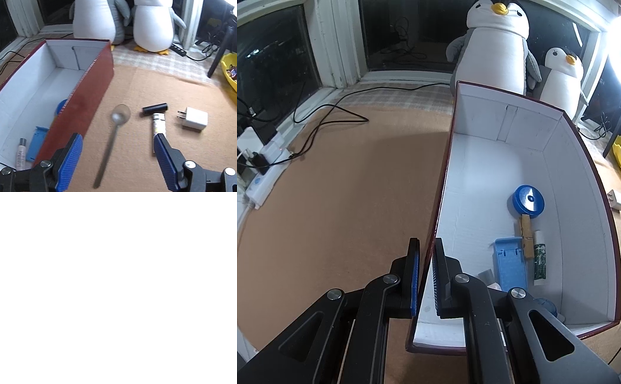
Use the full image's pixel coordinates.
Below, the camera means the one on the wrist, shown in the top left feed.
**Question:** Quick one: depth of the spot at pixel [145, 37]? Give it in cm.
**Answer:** 38.1 centimeters.

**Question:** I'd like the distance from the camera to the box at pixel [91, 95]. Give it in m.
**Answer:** 0.258 meters.

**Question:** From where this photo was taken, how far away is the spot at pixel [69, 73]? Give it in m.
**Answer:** 0.382 meters.

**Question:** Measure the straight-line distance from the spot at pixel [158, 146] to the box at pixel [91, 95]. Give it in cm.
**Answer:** 18.0 centimeters.

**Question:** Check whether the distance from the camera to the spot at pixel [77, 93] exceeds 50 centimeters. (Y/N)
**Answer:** N.

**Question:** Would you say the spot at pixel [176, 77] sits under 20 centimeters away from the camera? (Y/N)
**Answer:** N.

